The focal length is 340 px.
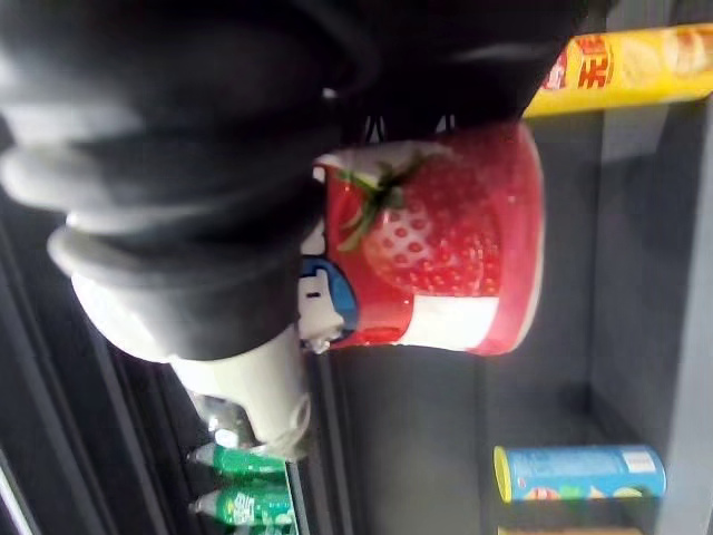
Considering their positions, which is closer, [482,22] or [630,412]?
[482,22]

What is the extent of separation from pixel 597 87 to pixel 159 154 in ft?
1.336

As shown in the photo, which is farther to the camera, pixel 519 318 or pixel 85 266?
pixel 519 318

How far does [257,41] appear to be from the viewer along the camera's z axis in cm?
4.7

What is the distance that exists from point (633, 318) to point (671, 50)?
0.337m

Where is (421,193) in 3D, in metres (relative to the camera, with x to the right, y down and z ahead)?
(0.018, -0.022, 0.083)

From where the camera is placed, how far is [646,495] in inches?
16.55

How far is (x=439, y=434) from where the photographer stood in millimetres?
681

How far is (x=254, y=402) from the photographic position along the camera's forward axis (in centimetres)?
8.6

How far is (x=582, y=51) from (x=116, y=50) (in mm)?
405

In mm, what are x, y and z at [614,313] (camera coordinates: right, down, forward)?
(406, 50, 513)

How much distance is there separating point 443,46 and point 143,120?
6.1cm

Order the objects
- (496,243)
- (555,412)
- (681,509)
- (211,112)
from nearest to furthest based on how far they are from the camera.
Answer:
(211,112) → (496,243) → (681,509) → (555,412)

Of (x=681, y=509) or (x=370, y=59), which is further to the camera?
(x=681, y=509)

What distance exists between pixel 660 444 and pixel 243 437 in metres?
0.573

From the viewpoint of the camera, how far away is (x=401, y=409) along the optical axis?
0.682m

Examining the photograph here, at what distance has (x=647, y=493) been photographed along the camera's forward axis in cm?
41.8

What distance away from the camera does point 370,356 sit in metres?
0.663

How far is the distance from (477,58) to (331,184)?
0.139ft

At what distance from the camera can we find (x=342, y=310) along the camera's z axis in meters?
0.089

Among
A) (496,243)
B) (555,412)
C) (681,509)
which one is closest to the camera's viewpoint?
(496,243)

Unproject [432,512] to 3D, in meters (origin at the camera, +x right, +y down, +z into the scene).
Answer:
(0.178, 0.483, 0.705)

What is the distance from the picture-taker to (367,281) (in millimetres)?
89
